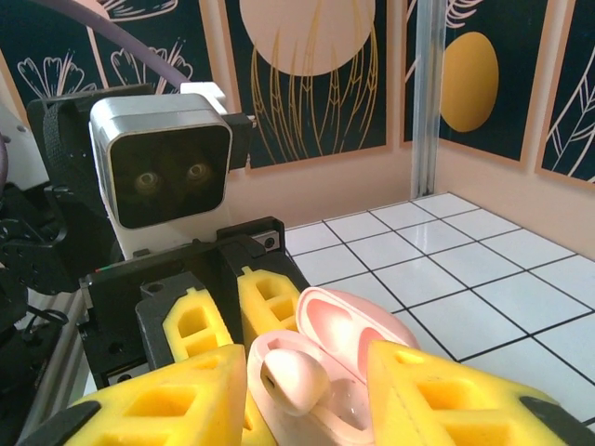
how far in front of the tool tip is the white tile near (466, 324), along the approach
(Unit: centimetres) Approximately 27.9 cm.
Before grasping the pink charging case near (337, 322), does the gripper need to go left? No
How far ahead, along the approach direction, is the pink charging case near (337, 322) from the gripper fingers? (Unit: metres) Close to 0.021 m.
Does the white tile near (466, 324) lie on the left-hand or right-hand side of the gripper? Right!
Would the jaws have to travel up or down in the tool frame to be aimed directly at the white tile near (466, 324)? It's down.
